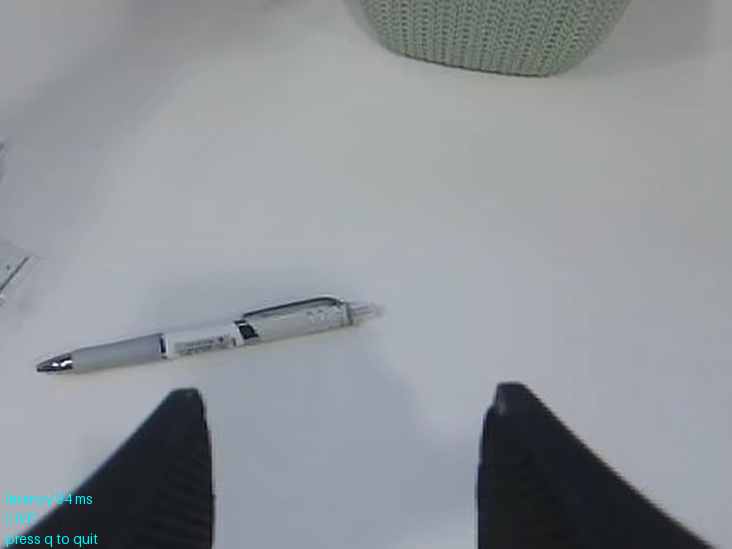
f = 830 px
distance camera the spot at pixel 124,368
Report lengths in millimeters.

370 millimetres

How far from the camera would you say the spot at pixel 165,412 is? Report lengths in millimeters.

108 millimetres

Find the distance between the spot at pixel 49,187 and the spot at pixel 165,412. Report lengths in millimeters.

337 millimetres

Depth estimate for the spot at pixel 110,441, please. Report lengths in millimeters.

356 millimetres

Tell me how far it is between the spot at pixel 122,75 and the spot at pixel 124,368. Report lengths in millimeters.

168 millimetres

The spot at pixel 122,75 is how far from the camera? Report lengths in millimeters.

444 millimetres

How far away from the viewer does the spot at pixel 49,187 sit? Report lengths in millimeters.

412 millimetres

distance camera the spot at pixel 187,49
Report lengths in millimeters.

452 millimetres

